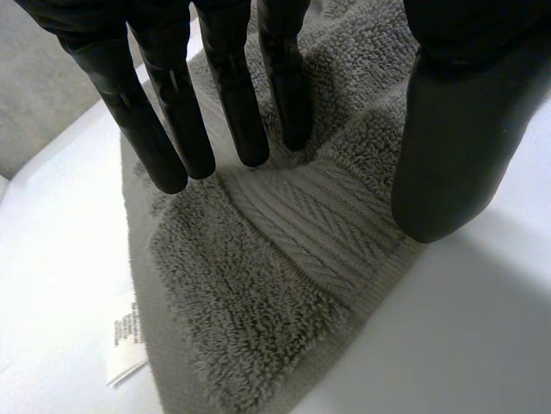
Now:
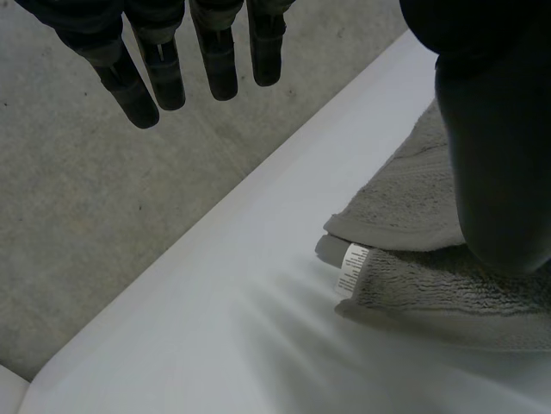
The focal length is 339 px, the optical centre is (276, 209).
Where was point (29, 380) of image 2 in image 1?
[9, 180]
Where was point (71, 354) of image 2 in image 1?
[49, 153]
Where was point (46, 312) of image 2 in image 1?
[15, 111]
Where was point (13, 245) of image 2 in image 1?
out of view
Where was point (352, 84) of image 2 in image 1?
out of view
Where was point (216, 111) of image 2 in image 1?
out of view
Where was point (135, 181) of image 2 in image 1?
out of view
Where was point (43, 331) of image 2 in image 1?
[15, 132]
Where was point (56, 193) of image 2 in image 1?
out of view
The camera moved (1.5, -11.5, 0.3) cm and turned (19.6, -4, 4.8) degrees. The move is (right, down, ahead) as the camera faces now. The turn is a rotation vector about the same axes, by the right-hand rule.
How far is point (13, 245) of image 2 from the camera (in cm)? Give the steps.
Same point in image 1: out of view, so can't triangulate
Depth ≈ 59.0 cm
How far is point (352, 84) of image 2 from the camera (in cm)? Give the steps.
Same point in image 1: out of view, so can't triangulate
Depth ≈ 80.7 cm
